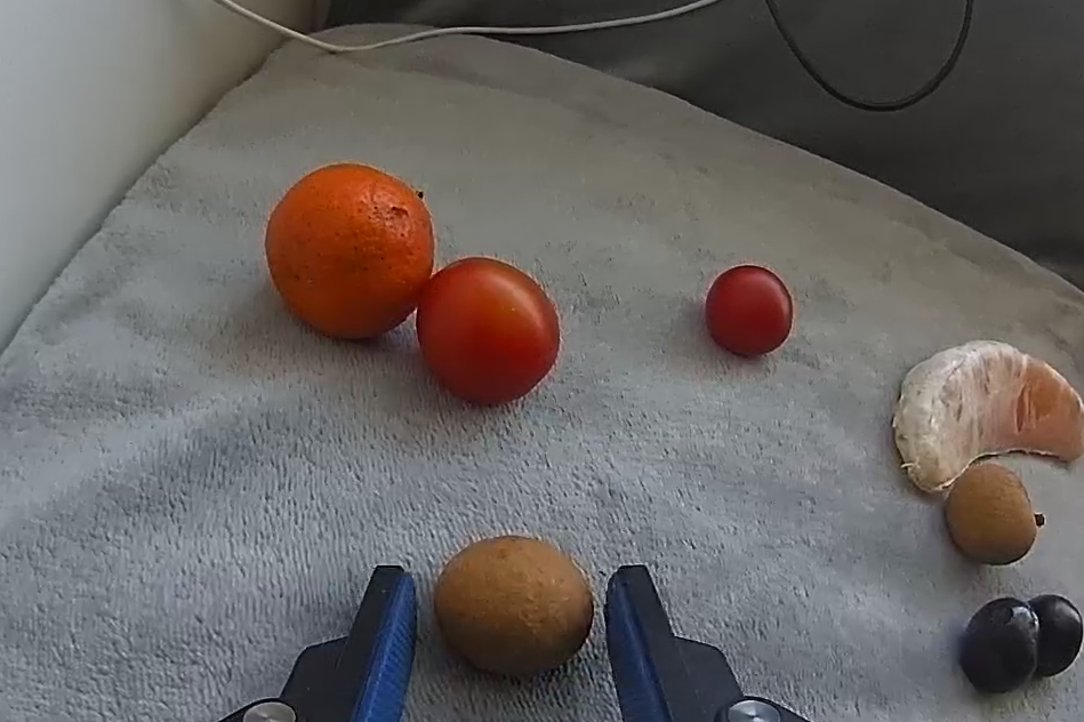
If a spotlight crossed the photo starting at the right edge, would it light the small red cherry tomato at (751, 303) before or after lighting the centre?
before
If the image were rotated by 180 degrees, would the bigger red tomato at (483, 313) lie to the right or left of the small red cherry tomato at (751, 303)?
right
Suppose the image is mirrored top-to-bottom; is the small red cherry tomato at (751, 303) then positioned lower in it than the brown oval kiwi-like fruit at (515, 607)?
yes
Relative to the brown oval kiwi-like fruit at (515, 607), does the small red cherry tomato at (751, 303) belong to the background or the foreground of the shot?
the background
